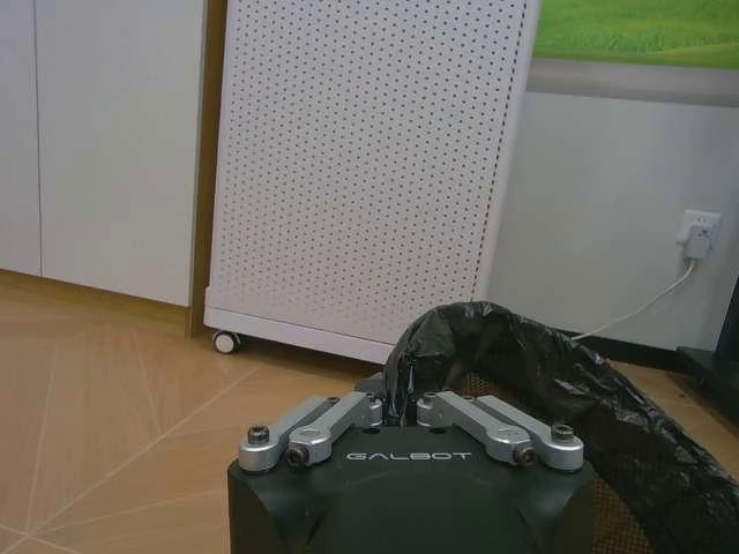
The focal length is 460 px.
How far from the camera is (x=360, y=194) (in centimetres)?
83.0

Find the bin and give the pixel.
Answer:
(579,387)

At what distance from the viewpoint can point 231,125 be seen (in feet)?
2.844

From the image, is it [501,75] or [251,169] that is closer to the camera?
[501,75]

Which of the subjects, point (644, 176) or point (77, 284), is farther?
point (644, 176)

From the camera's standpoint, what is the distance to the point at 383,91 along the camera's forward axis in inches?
31.02

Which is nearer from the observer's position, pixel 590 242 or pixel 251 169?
pixel 251 169

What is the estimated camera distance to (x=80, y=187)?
1.000 meters

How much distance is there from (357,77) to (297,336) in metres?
0.495

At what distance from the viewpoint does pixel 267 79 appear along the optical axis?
0.834 m

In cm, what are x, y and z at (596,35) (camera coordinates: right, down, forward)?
(57.2, -63.1, 114.1)

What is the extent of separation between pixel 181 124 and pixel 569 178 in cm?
96.6

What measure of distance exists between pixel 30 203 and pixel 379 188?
828 mm

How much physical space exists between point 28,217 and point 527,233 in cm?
125.1

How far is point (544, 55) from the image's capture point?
1177mm

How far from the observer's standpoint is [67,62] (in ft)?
3.113

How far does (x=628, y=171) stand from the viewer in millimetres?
1179

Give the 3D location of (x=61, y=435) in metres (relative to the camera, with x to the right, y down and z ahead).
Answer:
(-0.425, 0.209, 0.621)
